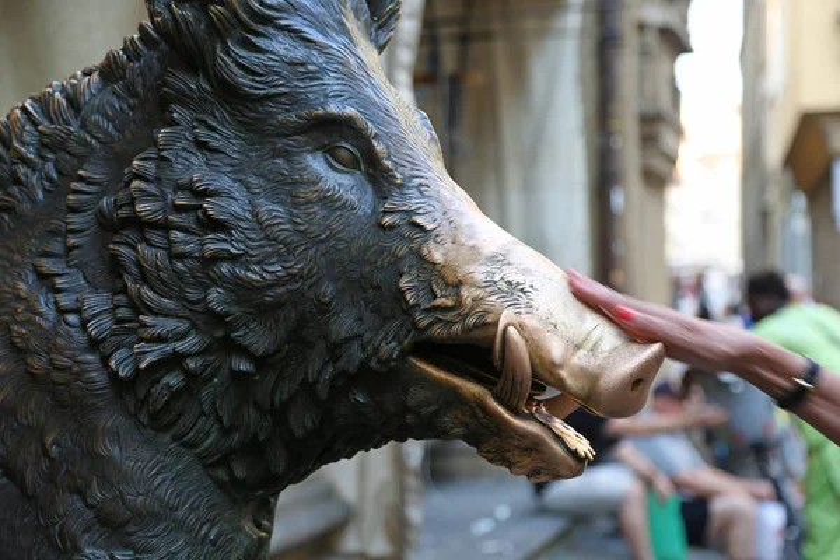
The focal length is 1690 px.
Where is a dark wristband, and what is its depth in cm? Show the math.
Location: (800, 388)
Opposite edges: (784, 409), (818, 364)
Span in pixels = √((818 - 784)² + (409 - 364)²) = 56 px
Real span ≈ 5.5 cm
Distance = focal length × real span / span in pixels = 1690 × 5.5 / 56 = 166.0 cm
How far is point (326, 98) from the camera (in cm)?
122.9
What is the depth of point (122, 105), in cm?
125.6
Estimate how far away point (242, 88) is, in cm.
121.4
